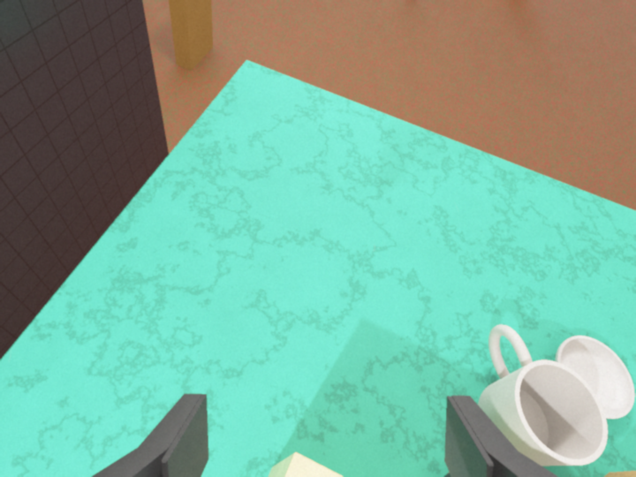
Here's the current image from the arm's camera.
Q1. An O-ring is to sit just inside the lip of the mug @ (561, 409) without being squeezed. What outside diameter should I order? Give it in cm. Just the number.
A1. 7

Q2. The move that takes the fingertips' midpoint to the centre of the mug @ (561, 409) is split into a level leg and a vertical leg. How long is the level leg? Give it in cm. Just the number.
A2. 24

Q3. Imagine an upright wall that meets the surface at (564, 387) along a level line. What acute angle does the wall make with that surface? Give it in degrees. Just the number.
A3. 3

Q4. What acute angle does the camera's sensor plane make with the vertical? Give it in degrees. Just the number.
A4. 56

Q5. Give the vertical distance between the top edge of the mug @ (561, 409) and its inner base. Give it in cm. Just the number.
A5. 6

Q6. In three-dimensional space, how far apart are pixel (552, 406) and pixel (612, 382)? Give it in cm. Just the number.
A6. 10

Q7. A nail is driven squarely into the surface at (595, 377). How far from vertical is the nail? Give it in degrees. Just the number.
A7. 0

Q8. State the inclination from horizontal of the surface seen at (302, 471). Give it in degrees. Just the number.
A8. 0

